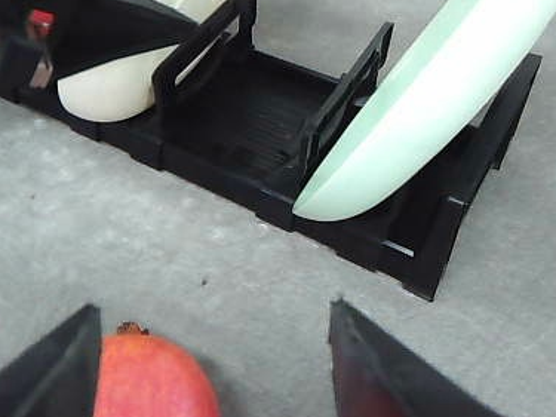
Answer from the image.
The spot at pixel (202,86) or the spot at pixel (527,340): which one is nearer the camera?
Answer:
The spot at pixel (527,340)
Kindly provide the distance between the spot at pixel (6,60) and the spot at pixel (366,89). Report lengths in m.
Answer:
0.229 metres
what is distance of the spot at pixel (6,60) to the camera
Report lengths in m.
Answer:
0.265 metres
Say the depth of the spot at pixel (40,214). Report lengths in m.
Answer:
0.388 metres
